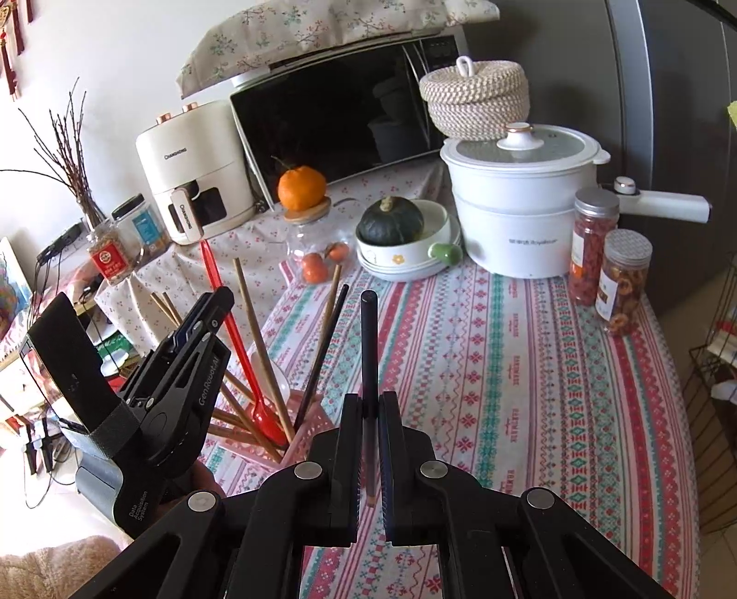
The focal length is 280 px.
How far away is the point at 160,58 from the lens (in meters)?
0.608

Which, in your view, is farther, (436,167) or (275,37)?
(436,167)

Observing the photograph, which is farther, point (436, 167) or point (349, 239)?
point (436, 167)

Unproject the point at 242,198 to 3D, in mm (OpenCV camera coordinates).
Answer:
(-288, -251, 702)

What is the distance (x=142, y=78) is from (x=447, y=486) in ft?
3.625

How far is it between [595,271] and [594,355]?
0.105 m

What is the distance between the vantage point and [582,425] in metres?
0.284

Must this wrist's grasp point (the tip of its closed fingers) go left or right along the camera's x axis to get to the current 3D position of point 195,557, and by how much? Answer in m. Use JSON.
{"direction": "left", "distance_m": 0.034}

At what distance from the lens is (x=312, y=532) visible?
63mm

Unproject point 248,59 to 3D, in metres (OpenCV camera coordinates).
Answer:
(-0.206, -0.425, 0.435)

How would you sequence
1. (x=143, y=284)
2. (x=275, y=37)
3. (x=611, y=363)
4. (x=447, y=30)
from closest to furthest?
(x=611, y=363)
(x=275, y=37)
(x=447, y=30)
(x=143, y=284)

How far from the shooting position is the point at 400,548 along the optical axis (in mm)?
249

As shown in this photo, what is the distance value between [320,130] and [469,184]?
332mm

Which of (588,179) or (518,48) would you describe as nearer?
(588,179)

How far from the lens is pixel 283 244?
2.441 feet

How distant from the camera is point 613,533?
0.188 m

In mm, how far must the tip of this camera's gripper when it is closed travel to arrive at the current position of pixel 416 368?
289

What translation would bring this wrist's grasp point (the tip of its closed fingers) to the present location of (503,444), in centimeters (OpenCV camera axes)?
(13.1, 9.8, 17.3)

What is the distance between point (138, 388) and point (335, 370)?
0.930ft

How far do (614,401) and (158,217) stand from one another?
93.5 cm

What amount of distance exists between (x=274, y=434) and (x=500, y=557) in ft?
0.836

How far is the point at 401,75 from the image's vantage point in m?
0.547

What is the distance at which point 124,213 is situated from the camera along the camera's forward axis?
2.092 feet

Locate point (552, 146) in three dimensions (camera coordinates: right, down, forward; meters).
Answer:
(0.254, -0.228, 0.387)

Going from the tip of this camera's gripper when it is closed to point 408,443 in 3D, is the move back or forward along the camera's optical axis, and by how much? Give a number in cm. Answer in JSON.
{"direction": "back", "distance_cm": 3.7}

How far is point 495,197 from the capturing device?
1.290 feet

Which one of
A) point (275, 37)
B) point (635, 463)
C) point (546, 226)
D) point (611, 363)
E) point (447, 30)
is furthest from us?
point (447, 30)
